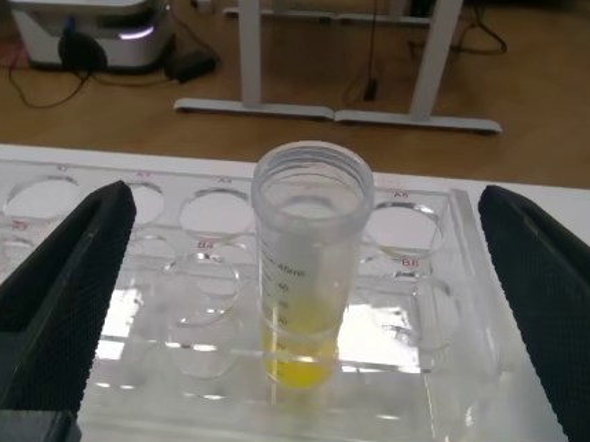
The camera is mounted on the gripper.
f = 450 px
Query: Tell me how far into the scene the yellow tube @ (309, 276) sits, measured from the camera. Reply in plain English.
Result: The yellow tube @ (309, 276) sits 4.8 in from the camera.
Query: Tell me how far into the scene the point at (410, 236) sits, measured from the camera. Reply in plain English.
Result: The point at (410, 236) sits 10.6 in from the camera.
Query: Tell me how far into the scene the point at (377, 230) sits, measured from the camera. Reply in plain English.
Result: The point at (377, 230) sits 10.7 in from the camera.
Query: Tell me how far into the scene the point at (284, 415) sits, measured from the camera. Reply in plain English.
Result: The point at (284, 415) sits 7.6 in from the camera.
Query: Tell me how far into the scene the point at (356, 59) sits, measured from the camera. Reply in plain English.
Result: The point at (356, 59) sits 79.2 in from the camera.
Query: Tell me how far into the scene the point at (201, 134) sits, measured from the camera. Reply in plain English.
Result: The point at (201, 134) sits 61.3 in from the camera.
